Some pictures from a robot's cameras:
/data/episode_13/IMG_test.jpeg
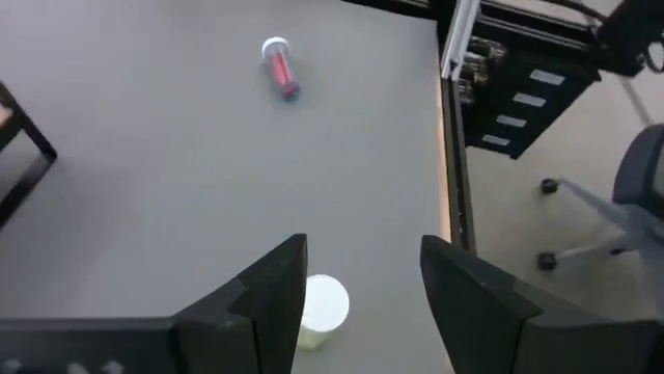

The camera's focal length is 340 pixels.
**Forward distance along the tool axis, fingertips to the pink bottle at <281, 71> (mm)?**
201 mm

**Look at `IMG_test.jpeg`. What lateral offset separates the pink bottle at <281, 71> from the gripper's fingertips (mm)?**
56 mm to the left

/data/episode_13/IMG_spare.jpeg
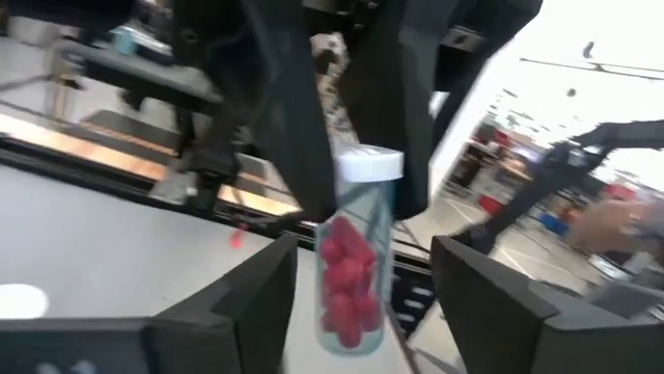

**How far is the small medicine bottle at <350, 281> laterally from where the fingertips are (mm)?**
5 mm to the left

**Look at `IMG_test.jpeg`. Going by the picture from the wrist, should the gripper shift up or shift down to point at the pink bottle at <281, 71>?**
up

